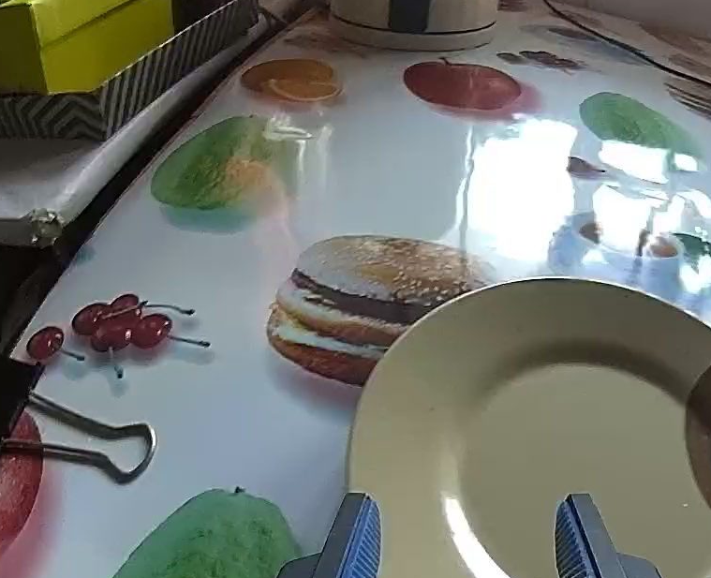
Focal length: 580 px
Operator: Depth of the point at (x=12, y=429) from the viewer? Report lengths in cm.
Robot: 19.5 centimeters
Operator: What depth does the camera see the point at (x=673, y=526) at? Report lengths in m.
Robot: 0.139 meters
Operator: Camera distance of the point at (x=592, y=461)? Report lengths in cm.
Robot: 15.9 centimeters
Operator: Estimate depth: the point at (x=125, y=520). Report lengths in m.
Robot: 0.170 meters
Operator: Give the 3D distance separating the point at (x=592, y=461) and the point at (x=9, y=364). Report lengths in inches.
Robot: 9.1 inches
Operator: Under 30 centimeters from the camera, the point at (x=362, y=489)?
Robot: Yes
